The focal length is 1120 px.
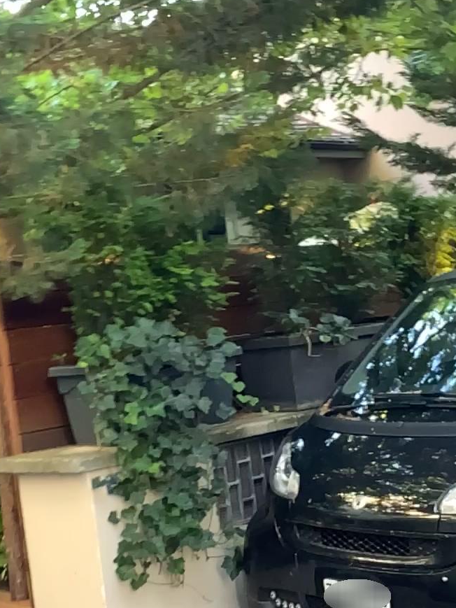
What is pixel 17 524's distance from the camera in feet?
15.0

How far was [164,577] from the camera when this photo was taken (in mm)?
4311

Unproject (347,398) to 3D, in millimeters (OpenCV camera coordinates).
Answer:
(493, 391, 4610)

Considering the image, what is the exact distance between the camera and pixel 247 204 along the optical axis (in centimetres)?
482

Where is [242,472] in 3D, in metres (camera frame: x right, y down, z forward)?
(0.06, 0.72, 4.75)

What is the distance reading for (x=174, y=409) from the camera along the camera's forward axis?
437cm

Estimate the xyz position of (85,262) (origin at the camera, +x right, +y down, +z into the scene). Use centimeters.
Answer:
(-56, -16, 445)

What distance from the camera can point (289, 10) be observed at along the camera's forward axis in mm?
4419

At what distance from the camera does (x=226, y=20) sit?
441 cm

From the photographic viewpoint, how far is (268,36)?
4.43m

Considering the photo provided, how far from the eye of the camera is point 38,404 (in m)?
4.70

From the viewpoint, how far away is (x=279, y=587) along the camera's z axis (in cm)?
428

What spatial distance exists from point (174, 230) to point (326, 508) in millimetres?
1393
